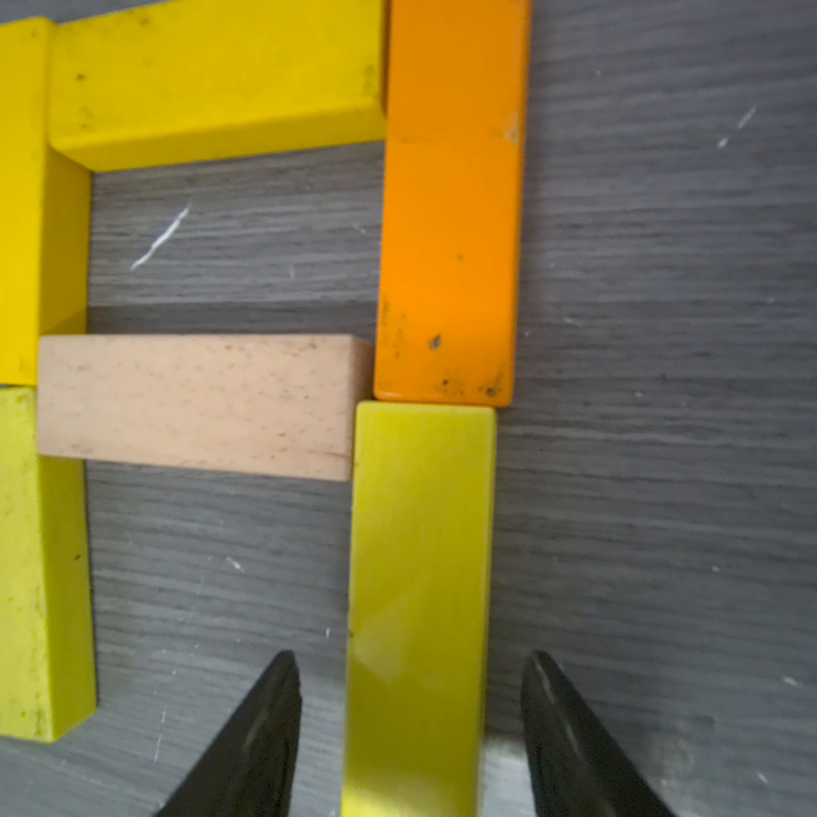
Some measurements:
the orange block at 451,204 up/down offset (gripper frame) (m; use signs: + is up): +0.082
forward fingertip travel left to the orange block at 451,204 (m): 0.035
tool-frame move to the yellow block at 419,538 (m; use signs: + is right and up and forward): [-0.001, +0.029, +0.005]
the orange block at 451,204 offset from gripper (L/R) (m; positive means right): +0.005
